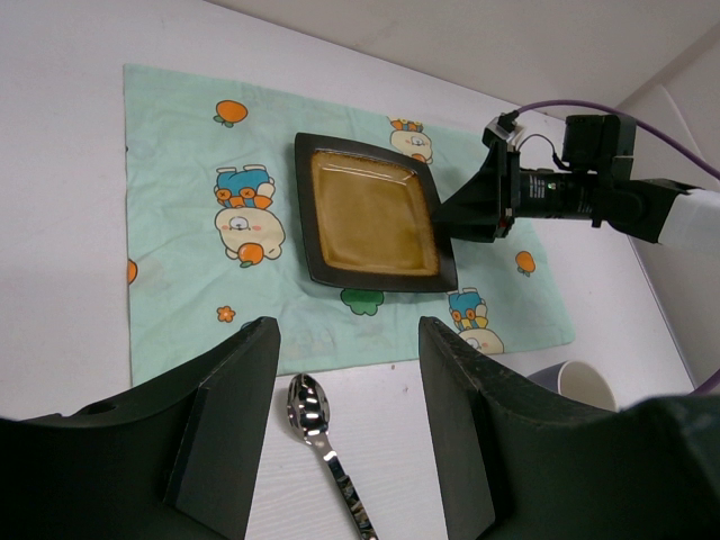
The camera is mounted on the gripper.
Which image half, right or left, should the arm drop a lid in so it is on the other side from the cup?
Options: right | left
left

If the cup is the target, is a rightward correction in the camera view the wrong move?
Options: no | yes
no

